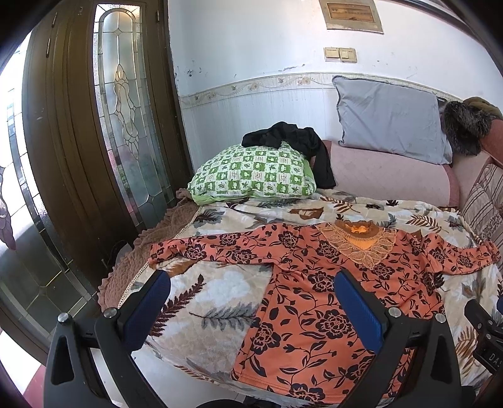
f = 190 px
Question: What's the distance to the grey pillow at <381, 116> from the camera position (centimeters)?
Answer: About 65.6 cm from the camera.

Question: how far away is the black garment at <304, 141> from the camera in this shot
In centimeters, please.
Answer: The black garment at <304, 141> sits about 78.6 cm away.

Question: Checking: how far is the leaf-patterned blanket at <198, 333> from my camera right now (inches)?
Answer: 13.7 in or so.

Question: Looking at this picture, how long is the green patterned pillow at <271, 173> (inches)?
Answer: Probably 20.0 in.

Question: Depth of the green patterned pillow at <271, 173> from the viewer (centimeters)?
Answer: 71.6 cm from the camera.

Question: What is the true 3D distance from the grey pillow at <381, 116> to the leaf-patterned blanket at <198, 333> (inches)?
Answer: Close to 41.7 in.

